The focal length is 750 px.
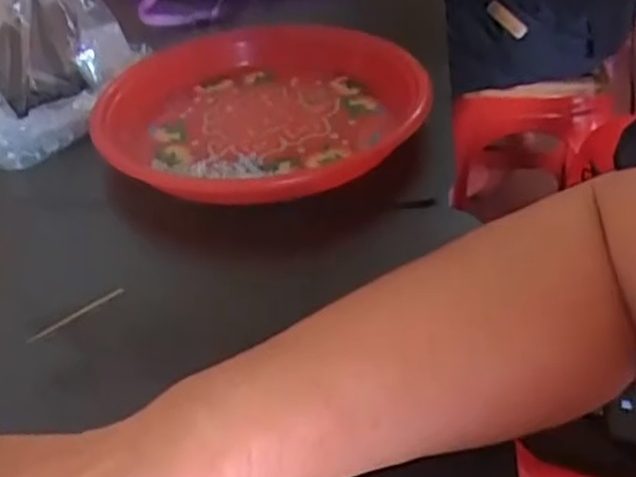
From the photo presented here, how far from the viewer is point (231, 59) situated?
24.24 inches

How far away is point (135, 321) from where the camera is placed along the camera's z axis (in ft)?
1.309

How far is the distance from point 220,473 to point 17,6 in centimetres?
43.1

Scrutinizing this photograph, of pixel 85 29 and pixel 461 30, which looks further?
pixel 461 30

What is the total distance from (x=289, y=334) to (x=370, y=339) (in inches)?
1.23

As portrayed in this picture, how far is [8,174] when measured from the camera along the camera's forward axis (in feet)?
1.710

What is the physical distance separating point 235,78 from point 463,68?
2.081 ft

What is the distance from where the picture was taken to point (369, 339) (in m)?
0.288

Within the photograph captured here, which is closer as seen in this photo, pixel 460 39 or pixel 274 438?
pixel 274 438

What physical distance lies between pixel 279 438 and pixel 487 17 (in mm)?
989

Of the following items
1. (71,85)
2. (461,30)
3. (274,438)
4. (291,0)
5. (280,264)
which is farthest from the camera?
(461,30)

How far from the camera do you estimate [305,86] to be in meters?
0.590

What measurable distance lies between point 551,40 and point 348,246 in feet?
2.656

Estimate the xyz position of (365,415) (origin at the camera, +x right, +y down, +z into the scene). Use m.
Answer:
(0.017, 0.064, 0.275)

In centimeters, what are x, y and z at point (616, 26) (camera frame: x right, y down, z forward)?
(46.2, -32.9, 117.9)

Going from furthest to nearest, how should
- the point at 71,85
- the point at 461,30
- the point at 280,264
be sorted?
the point at 461,30 > the point at 71,85 > the point at 280,264

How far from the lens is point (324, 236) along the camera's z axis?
1.511ft

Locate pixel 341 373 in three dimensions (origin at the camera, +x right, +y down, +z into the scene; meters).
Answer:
(0.008, 0.048, 0.273)

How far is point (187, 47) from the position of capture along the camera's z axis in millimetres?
614

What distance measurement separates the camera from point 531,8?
3.607 feet

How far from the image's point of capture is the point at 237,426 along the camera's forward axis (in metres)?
0.248

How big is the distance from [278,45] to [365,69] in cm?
7.8

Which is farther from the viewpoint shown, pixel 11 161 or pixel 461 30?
pixel 461 30
